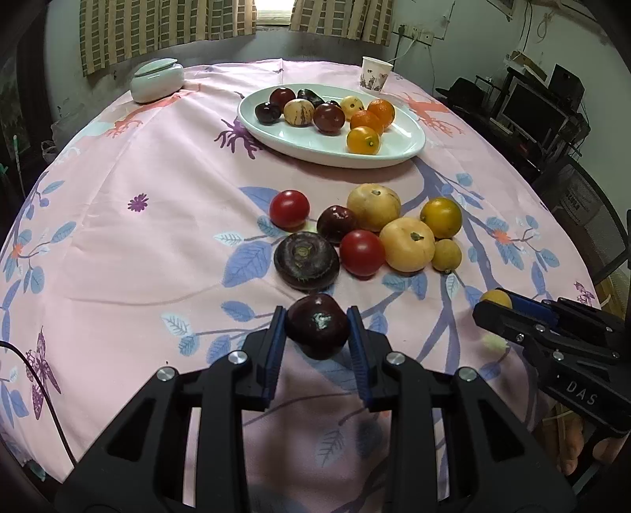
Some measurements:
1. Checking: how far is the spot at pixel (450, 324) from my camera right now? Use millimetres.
Estimated at 156 mm.
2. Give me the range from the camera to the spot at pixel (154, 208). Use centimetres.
The depth is 19.1 cm.
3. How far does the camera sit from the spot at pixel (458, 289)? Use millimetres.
That's 179 mm.
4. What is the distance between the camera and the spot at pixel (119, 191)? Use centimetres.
The spot at pixel (119, 191) sits about 19.9 cm away.
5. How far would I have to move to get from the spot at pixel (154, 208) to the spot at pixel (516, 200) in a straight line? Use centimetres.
Around 48.0 cm, point to point.
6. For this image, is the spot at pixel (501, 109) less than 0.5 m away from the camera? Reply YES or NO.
NO
